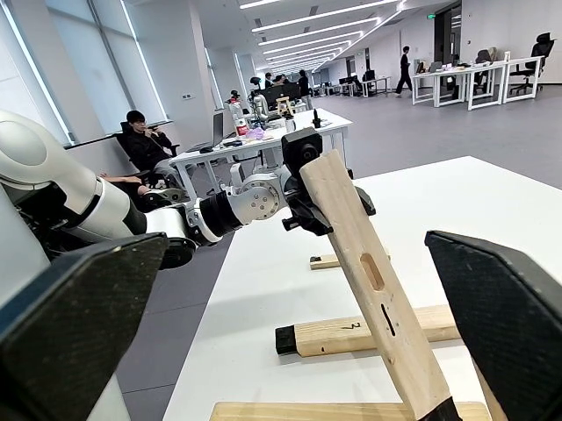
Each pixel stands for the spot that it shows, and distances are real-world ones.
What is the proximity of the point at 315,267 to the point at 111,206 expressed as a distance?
1.034 feet

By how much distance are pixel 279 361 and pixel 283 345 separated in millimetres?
22

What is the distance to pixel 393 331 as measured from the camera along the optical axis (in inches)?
8.06

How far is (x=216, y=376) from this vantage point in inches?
12.73

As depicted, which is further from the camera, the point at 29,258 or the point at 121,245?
the point at 29,258

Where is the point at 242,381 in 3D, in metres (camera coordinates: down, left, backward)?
(0.184, 0.058, -0.311)

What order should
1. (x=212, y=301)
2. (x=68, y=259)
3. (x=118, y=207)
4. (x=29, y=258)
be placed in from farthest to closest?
(x=212, y=301)
(x=118, y=207)
(x=29, y=258)
(x=68, y=259)

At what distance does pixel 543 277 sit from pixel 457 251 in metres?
0.023

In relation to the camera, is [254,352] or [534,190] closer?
[254,352]

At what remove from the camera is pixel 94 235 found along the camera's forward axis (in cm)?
28.9

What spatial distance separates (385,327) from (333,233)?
0.081 meters

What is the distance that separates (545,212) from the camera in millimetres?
480

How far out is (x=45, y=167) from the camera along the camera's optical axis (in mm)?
246

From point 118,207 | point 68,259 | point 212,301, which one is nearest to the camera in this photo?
point 68,259

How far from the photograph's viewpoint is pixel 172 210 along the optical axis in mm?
369

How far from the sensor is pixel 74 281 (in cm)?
5.7

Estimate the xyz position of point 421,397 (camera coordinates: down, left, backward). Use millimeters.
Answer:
(131, -97, -200)

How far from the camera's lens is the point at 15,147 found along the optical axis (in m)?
0.227

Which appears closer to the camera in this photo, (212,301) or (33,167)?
(33,167)

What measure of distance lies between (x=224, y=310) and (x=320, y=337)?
0.583 ft

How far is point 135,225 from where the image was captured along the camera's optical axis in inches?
12.69

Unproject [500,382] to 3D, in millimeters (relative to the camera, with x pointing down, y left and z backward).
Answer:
(39, -51, -65)

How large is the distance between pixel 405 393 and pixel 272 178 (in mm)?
263
